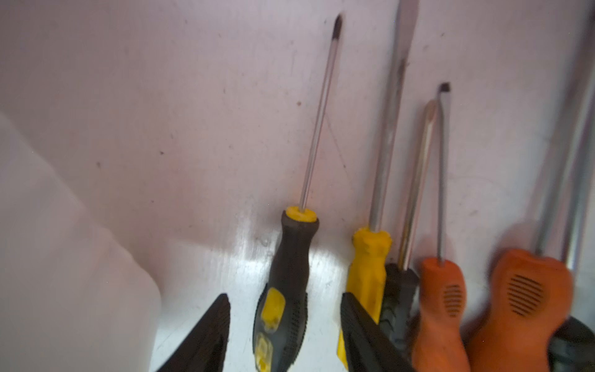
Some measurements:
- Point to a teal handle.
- I can't answer that: there isn't a teal handle in the photo.
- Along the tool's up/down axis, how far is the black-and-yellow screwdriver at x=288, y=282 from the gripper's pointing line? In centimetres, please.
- 1.2 cm up in the wrist view.
